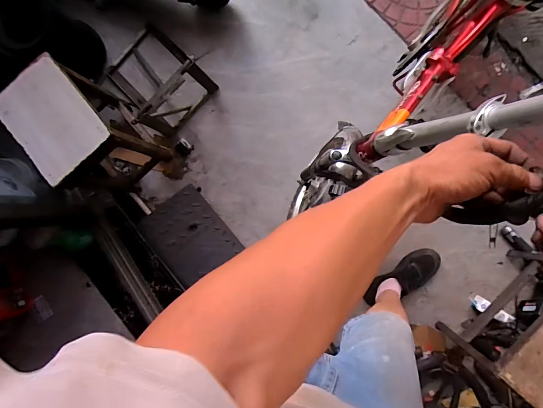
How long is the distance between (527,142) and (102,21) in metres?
1.606

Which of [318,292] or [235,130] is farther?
[235,130]

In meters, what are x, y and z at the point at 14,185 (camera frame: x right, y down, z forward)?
(-0.804, -0.058, 1.070)

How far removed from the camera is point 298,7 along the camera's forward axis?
1.273m

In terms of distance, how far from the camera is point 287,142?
1276mm

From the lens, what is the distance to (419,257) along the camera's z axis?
1112 millimetres

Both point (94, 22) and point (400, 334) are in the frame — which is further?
point (94, 22)

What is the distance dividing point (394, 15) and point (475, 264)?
3.058ft

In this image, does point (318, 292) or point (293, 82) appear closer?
point (318, 292)

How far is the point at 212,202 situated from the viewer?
4.167 feet

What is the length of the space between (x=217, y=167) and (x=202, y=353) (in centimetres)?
118.0

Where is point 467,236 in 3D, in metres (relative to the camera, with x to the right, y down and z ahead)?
(0.682, 0.114, 1.162)

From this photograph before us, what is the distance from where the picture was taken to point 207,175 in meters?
1.305

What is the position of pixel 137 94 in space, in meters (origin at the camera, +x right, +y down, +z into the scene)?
(-0.521, -0.423, 1.318)

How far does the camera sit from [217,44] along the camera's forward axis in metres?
1.285

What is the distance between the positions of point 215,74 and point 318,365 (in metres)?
1.130

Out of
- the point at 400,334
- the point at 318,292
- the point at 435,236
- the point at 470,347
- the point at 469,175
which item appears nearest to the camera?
the point at 318,292

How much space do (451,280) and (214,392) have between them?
1.250 m

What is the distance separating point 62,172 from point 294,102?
0.795 meters

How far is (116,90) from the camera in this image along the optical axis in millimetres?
1347

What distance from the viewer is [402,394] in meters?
0.525

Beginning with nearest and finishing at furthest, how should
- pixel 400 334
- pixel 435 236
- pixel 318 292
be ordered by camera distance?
pixel 318 292 < pixel 400 334 < pixel 435 236

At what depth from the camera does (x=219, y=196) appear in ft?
4.072
